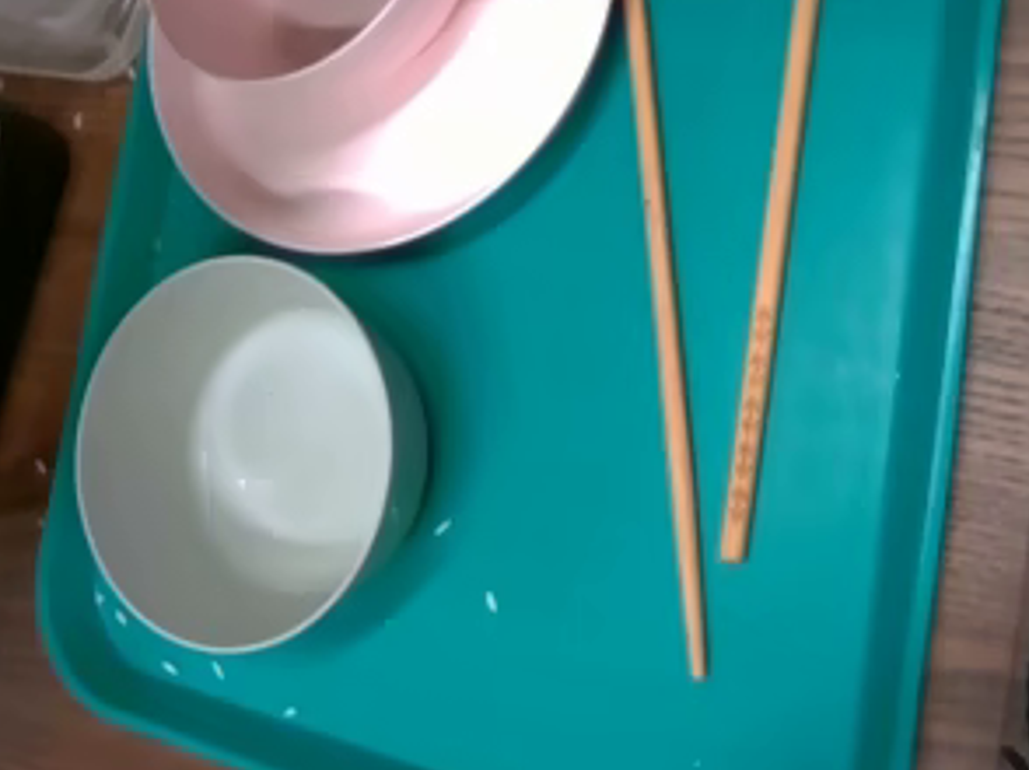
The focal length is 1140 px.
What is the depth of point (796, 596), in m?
0.316
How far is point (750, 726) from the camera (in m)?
0.315
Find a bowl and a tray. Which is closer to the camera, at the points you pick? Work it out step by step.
Bowl: pixel (253, 428), depth ≈ 39.8 cm
Tray: pixel (484, 712), depth ≈ 34.9 cm
Comparison: 34.9 < 39.8
Answer: tray
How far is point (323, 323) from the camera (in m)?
0.388
